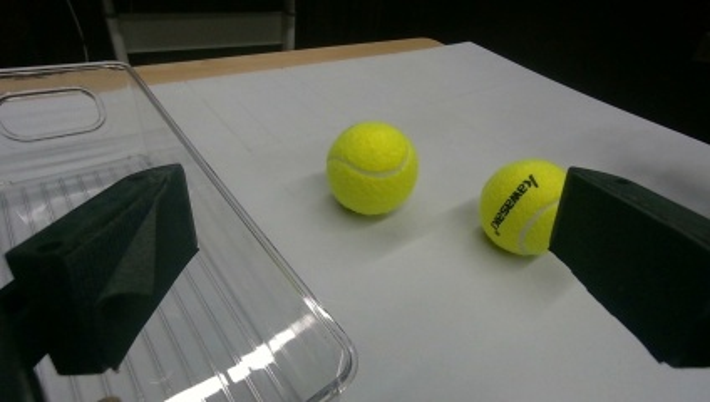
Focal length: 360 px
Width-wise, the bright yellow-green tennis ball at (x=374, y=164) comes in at 6.1 cm.
